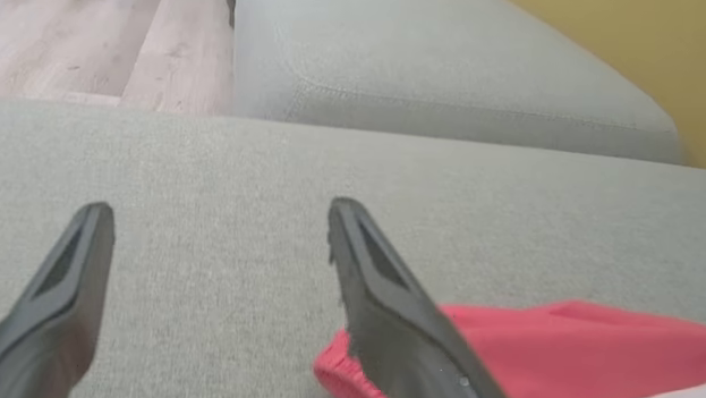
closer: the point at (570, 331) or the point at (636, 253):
The point at (570, 331).
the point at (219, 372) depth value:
0.246 meters.
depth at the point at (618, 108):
0.812 meters.
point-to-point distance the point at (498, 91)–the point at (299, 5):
0.353 meters.
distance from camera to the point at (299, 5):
0.904 meters.
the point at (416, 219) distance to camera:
0.383 meters.
